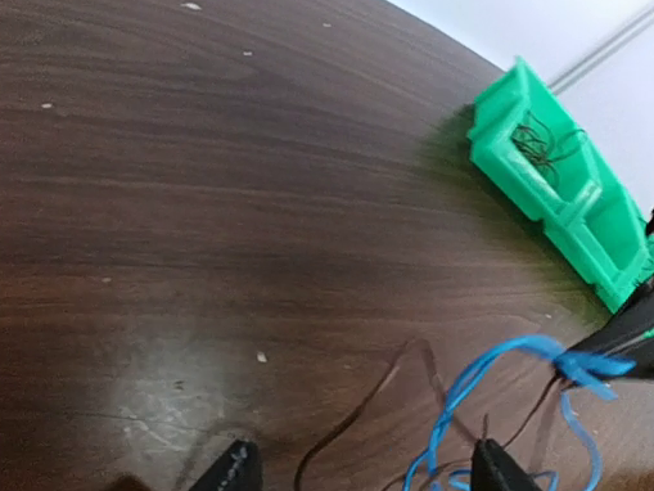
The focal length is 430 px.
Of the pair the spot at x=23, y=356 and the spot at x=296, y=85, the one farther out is the spot at x=296, y=85.
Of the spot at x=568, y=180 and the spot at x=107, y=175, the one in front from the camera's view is the spot at x=107, y=175.
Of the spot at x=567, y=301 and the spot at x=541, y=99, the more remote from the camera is the spot at x=541, y=99.
